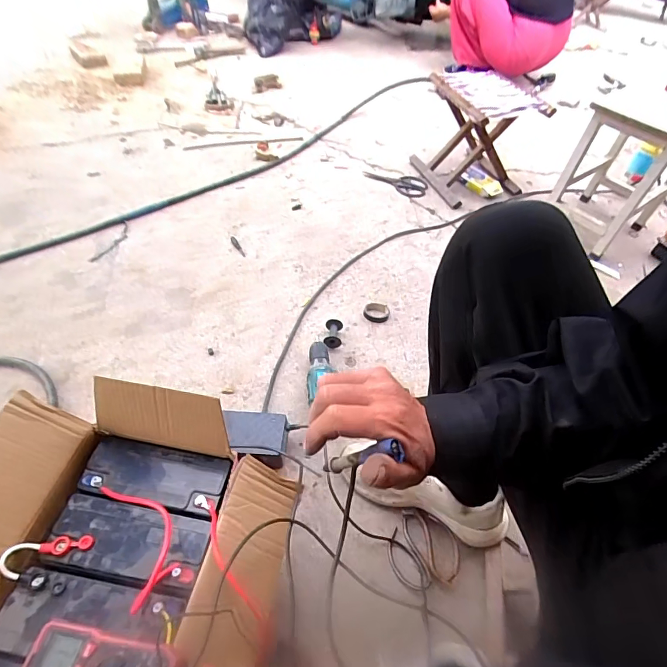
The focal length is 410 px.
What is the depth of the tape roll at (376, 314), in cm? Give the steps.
Endpoints: (363, 313), (389, 313)
Physical size ≈ 6.3 cm
Size in pixels = 389 - 363 = 26 px
Depth = focal length * physical size / size in pixels = 410 * 6.3 / 26 = 99.3 cm
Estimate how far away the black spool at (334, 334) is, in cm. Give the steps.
Endpoints: (335, 319), (331, 349)
Physical size ≈ 6.7 cm
Size in pixels = sqrt((335 - 331)^2 + (349 - 319)^2) = 30 px
Depth = focal length * physical size / size in pixels = 410 * 6.7 / 30 = 91.6 cm
